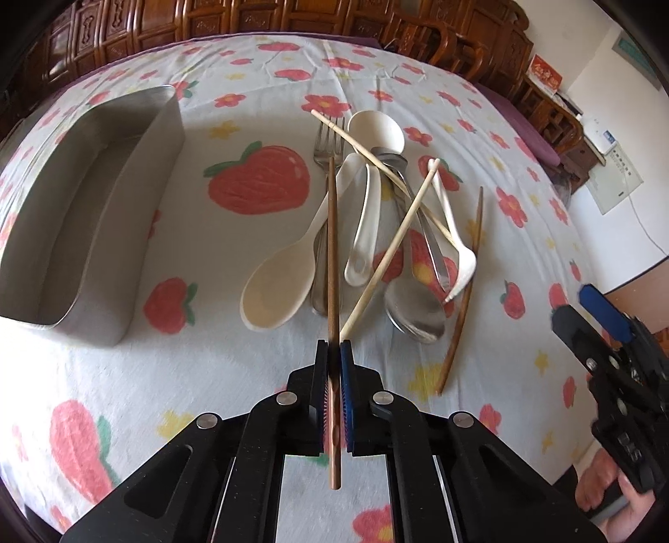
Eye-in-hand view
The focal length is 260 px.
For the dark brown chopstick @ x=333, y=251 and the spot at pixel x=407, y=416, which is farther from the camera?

The dark brown chopstick @ x=333, y=251.

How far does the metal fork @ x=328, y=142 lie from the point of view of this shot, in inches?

Roughly 8.2in.

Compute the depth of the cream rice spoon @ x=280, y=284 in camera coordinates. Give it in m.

Roughly 0.139m.

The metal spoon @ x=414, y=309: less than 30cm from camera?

Yes.

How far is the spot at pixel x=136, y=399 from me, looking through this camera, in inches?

Roughly 4.1in.

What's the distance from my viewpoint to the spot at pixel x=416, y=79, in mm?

Roughly 343mm.

